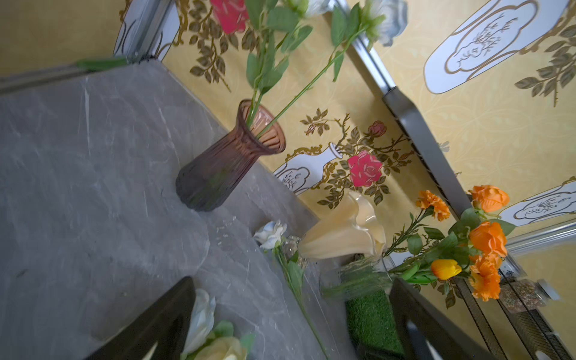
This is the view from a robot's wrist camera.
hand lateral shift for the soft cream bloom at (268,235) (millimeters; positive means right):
-46
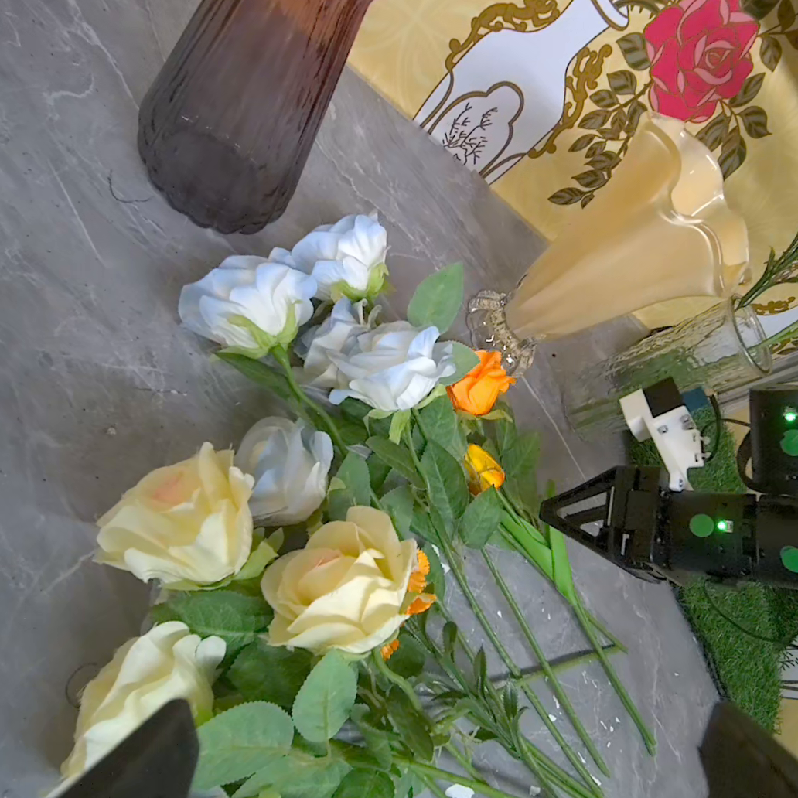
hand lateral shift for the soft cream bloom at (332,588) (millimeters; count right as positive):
-52
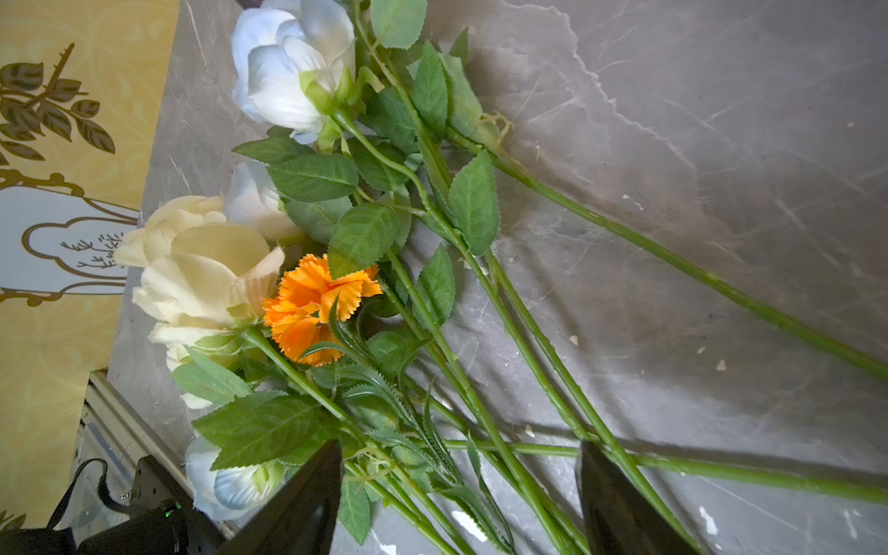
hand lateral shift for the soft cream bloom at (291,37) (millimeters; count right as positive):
-90
